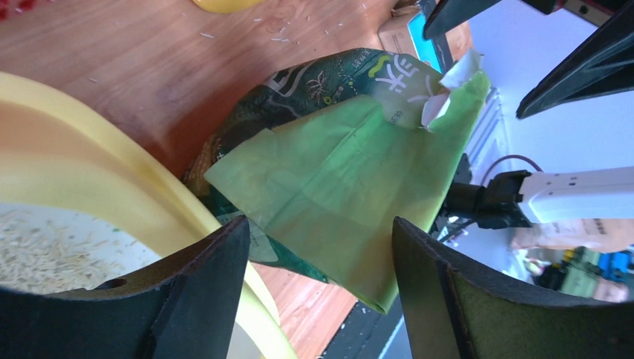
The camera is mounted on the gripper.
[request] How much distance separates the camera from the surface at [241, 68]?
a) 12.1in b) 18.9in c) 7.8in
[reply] a
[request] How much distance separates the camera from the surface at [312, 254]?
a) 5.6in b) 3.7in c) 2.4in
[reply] a
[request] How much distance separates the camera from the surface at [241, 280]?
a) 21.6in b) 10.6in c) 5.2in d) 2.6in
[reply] c
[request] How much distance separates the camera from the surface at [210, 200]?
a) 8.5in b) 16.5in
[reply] a
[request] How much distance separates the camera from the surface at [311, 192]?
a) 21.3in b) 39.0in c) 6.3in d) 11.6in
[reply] c
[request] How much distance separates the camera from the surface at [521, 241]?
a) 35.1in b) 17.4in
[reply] a
